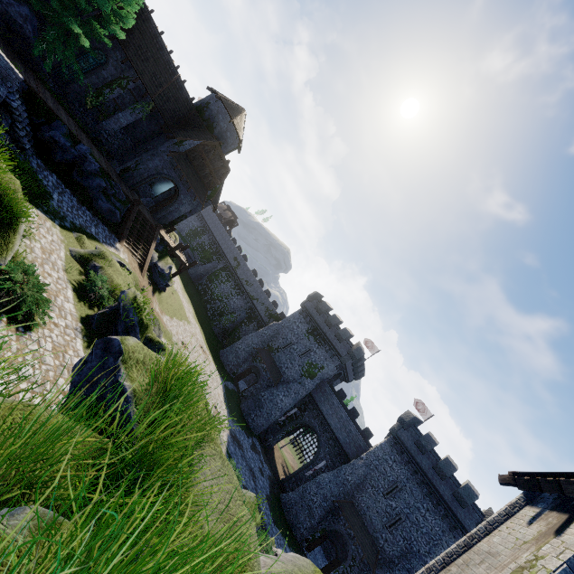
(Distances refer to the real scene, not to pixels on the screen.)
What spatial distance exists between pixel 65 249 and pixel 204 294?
3947 cm

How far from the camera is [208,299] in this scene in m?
52.1

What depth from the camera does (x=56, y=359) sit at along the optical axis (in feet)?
28.8

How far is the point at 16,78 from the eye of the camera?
14066 millimetres

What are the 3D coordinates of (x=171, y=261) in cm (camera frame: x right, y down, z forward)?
(-1153, -250, 2876)

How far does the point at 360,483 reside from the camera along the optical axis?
99.7 feet

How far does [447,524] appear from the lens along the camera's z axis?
2729 centimetres

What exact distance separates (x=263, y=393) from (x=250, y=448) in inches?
280

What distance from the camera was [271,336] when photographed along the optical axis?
4164 cm

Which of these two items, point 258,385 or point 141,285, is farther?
point 258,385

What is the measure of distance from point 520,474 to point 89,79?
33550 mm

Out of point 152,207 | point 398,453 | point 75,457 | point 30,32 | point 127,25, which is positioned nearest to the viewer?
point 75,457

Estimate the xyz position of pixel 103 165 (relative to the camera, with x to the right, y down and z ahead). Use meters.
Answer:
(-13.86, -9.13, 21.82)

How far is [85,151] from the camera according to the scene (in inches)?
754

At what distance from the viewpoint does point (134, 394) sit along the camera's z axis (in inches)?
132

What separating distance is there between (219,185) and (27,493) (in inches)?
1211

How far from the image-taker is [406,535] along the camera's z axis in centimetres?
2755

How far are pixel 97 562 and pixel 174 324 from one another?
30260 mm

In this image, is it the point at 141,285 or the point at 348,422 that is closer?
the point at 141,285

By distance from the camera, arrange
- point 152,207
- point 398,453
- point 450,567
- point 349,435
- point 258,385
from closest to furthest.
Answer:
1. point 450,567
2. point 152,207
3. point 398,453
4. point 349,435
5. point 258,385

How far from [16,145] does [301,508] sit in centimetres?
3699

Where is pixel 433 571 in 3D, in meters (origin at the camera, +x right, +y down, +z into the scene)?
(4.05, 7.89, 8.00)

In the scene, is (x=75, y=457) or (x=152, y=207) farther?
(x=152, y=207)
